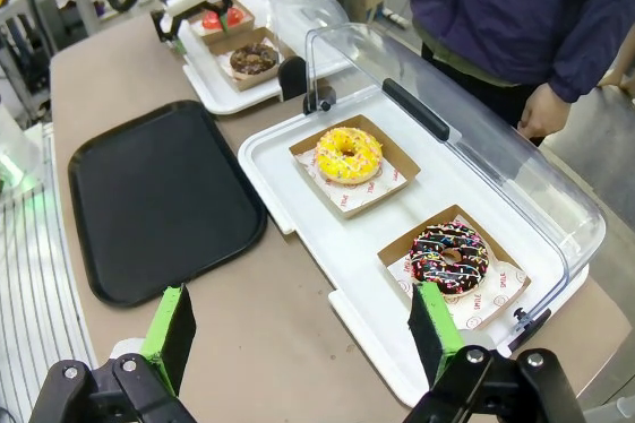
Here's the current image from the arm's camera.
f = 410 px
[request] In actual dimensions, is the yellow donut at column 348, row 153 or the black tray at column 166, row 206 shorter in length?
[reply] yellow donut
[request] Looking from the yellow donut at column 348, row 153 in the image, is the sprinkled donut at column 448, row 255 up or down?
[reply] down
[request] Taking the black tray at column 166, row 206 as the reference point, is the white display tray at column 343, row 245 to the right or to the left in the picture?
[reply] right
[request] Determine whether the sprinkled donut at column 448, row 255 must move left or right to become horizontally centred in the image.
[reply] left
